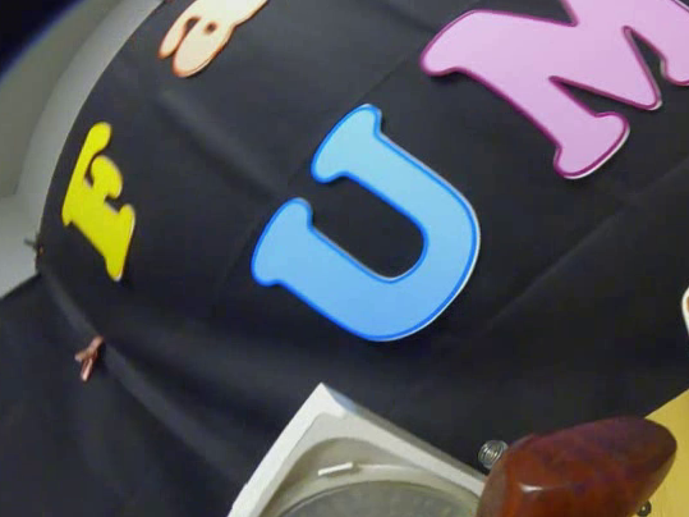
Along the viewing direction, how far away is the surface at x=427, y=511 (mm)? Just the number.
223
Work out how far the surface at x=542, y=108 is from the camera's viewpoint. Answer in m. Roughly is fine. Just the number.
0.43
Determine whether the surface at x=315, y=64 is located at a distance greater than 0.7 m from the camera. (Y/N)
N
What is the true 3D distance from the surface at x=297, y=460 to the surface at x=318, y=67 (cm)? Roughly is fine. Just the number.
54
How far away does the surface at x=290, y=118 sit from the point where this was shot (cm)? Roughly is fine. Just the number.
57
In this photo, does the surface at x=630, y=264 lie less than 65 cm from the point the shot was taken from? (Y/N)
Y
